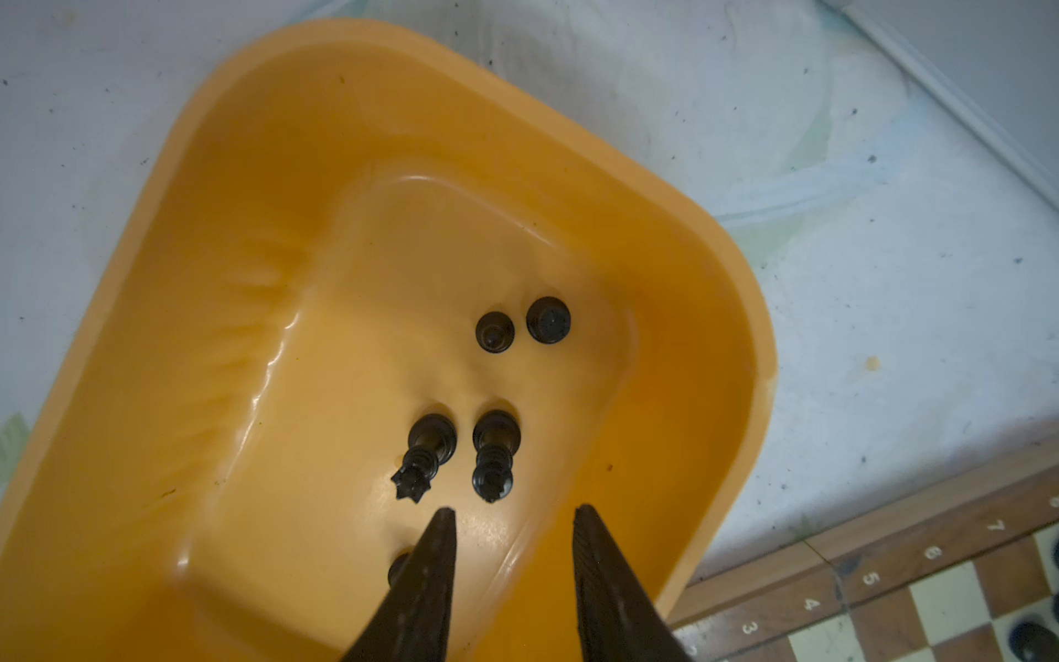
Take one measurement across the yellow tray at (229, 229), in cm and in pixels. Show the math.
True span ≈ 16.6 cm
Opposite edges: (95, 295), (692, 573)
Apparent span = √((692 − 95)² + (573 − 295)²) = 659 px
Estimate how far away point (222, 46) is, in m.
0.154
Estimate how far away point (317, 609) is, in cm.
16.4
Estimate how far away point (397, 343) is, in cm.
15.5
